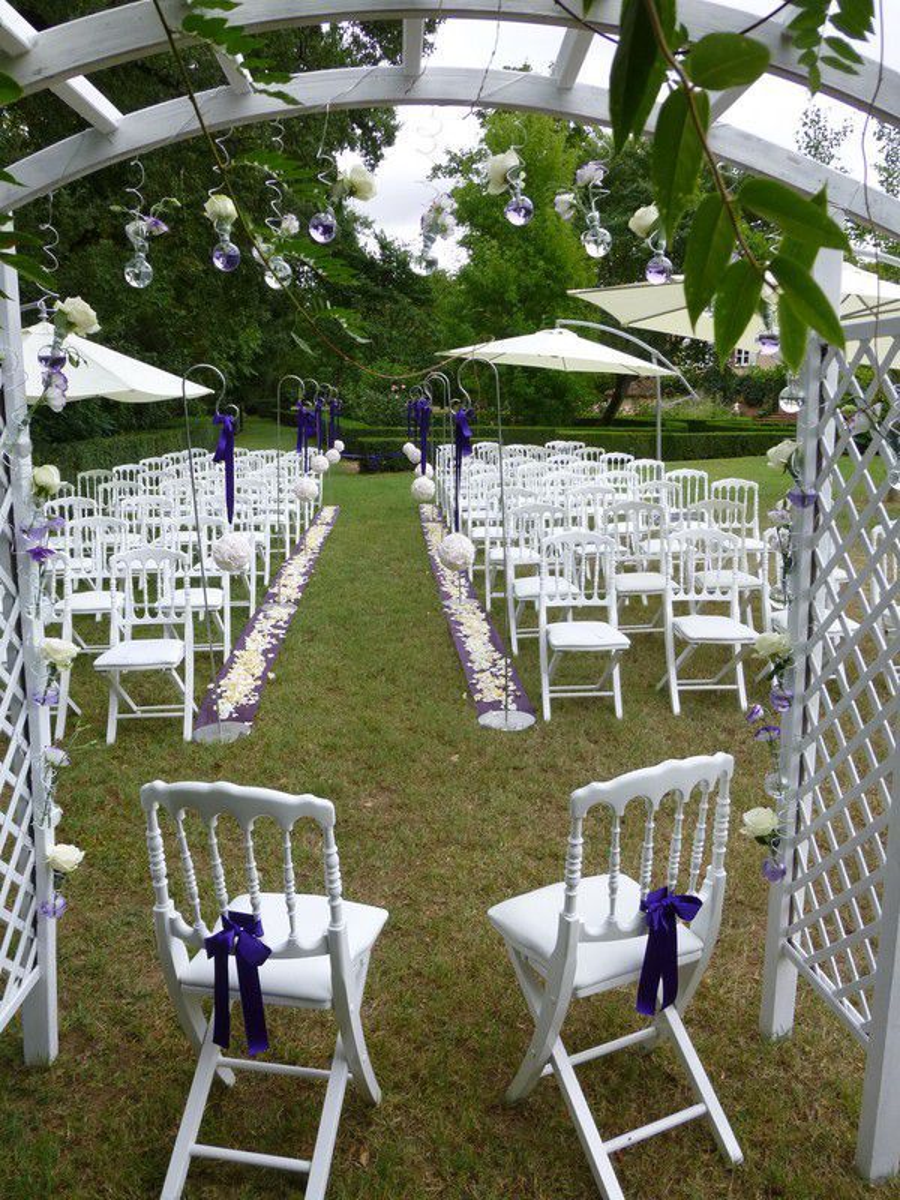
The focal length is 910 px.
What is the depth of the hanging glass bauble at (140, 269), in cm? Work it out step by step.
Endpoints: (138, 253), (138, 289)
Physical size ≈ 9.7 cm
Apparent size = 289 - 253 = 36 px
Distance = focal length · physical size / apparent size = 910 · 9.7 / 36 = 245.2 cm
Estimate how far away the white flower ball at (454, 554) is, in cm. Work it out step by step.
Endpoints: (456, 532), (456, 571)
Physical size ≈ 19.6 cm
Apparent size = 571 - 532 = 39 px
Distance = focal length · physical size / apparent size = 910 · 19.6 / 39 = 457.3 cm
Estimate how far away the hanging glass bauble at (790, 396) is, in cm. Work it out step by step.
Endpoints: (792, 376), (789, 415)
Physical size ≈ 11.0 cm
Apparent size = √((792 - 789)² + (415 - 376)²) = 39 px
Distance = focal length · physical size / apparent size = 910 · 11.0 / 39 = 256.7 cm
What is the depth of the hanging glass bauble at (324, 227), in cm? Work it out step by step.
Endpoints: (322, 211), (322, 245)
Physical size ≈ 7.4 cm
Apparent size = 245 - 211 = 34 px
Distance = focal length · physical size / apparent size = 910 · 7.4 / 34 = 198.1 cm
